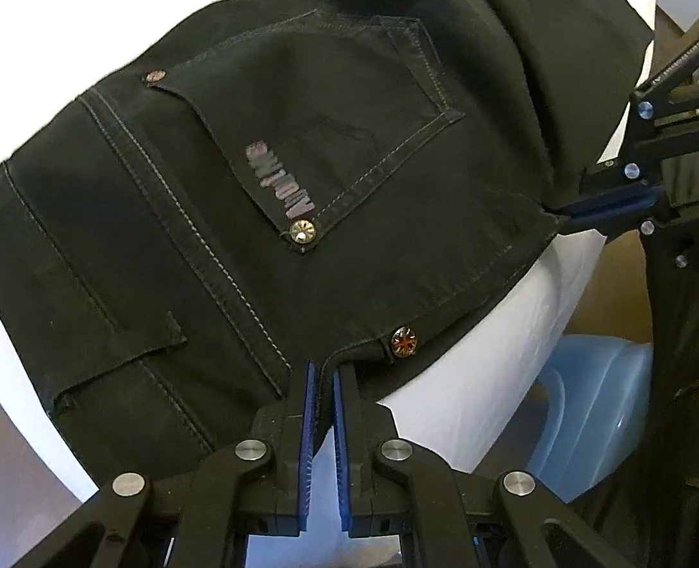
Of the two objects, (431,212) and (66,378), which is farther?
(431,212)

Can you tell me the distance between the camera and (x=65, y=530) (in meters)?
0.045

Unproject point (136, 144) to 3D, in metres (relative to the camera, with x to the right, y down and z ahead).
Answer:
(-0.075, -0.049, 0.120)

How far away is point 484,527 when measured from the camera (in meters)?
0.063

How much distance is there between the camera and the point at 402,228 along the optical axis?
5.56 inches

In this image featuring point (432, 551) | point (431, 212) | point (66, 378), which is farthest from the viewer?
point (431, 212)

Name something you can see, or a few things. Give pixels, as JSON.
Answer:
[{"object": "folded pants", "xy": [219, 166]}, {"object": "smooth white cotton-like sheet", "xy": [91, 0]}]

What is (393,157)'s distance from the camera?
14.8 cm

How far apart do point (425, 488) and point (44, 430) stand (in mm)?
131

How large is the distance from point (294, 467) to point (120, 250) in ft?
0.307

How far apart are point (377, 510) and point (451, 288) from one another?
0.090 metres

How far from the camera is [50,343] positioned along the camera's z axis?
0.106m

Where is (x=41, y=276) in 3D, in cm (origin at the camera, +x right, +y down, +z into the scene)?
(-10.9, -0.2, 11.0)

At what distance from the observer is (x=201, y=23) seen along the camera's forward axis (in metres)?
0.145

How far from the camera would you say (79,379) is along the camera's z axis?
0.345 ft

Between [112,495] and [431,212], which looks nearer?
[112,495]

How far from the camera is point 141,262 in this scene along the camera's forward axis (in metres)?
0.119

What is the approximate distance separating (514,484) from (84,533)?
78mm
